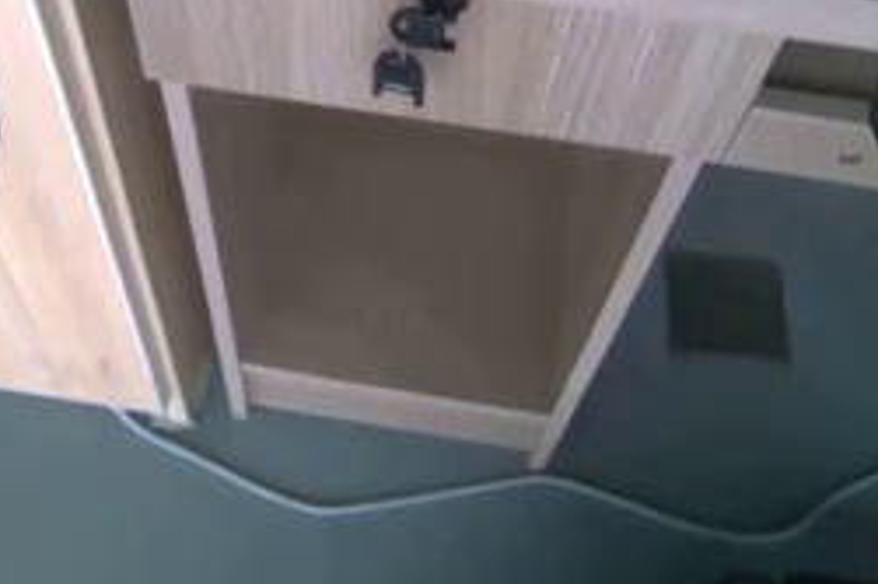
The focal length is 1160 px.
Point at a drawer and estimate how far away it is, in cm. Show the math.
Position in the image: (582, 75)
Edges: (133, 13), (715, 93)
Size in the image = √((715 − 133)² + (93 − 13)²) = 587 px
Physical size ≈ 27.3 cm
Distance from the camera = focal length × physical size / size in the image = 1160 × 27.3 / 587 = 53.9 cm
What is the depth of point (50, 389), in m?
0.987
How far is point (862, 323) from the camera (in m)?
1.153
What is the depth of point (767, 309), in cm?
116.2
